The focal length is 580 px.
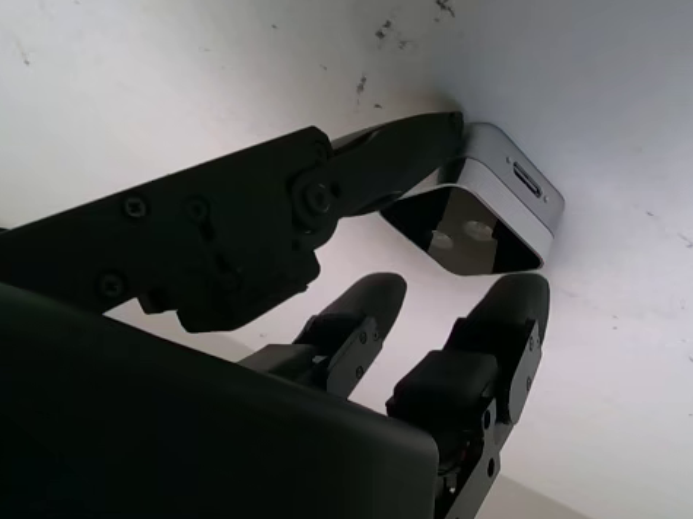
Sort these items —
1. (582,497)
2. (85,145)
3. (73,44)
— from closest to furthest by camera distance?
(73,44) → (85,145) → (582,497)

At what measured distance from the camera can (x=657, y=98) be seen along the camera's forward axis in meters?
0.126

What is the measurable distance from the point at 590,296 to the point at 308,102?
0.409ft

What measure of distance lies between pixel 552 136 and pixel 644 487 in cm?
36.2

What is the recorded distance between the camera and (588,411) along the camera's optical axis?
31.6 centimetres

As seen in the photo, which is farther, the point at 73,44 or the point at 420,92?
the point at 73,44

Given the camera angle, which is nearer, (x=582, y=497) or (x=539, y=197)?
(x=539, y=197)

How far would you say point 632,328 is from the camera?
0.216 meters

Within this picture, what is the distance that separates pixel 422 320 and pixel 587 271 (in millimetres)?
126

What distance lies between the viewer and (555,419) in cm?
35.5

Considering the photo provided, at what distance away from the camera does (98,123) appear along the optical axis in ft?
0.935

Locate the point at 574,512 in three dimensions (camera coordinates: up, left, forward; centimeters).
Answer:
(-27.8, -24.9, 59.4)

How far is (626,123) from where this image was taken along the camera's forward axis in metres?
0.136

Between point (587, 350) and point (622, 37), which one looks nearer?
point (622, 37)

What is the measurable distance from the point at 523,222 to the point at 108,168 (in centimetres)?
25.1

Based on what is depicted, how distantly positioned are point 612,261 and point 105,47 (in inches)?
7.78

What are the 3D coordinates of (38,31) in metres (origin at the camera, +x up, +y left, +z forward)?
(0.089, 0.119, 0.237)

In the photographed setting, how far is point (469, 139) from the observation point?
0.157m

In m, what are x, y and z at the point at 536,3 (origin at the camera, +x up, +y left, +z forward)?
(0.055, -0.041, 0.122)

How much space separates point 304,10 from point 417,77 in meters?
0.035

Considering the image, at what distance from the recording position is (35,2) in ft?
0.721

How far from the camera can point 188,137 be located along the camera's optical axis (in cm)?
25.4

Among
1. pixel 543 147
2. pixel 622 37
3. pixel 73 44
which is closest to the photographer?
pixel 622 37
